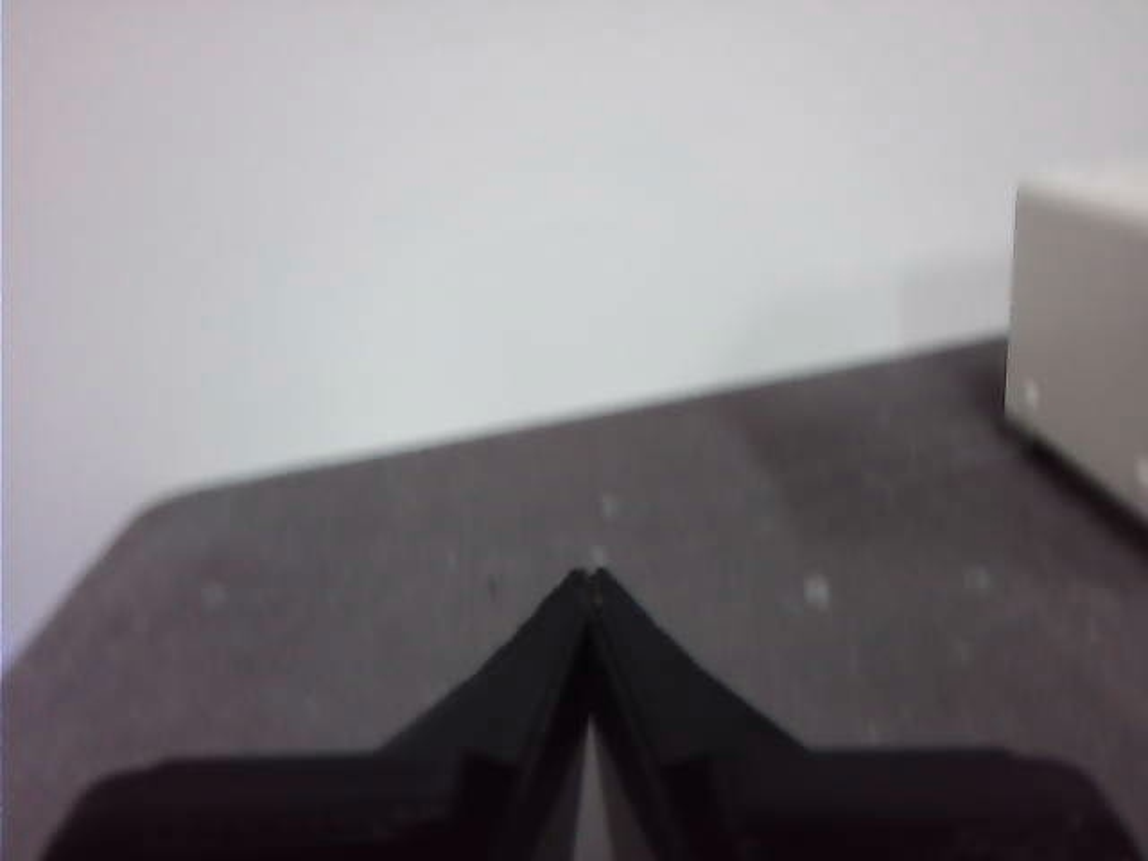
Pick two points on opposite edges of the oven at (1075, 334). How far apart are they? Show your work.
Physical span ≈ 18.0 cm
Edges: (1075, 182), (1075, 470)
Apparent span = 470 − 182 = 288 px
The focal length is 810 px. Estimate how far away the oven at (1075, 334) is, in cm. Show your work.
Distance = focal length × physical span ÷ apparent span = 810 × 18.0 ÷ 288 = 50.6 cm
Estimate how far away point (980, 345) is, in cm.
78.0
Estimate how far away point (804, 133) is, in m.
0.71
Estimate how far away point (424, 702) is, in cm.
46.9
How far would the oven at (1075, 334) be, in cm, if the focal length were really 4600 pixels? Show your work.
Distance = focal length × physical span ÷ apparent span = 4600 × 18.0 ÷ 288 = 287.5 cm
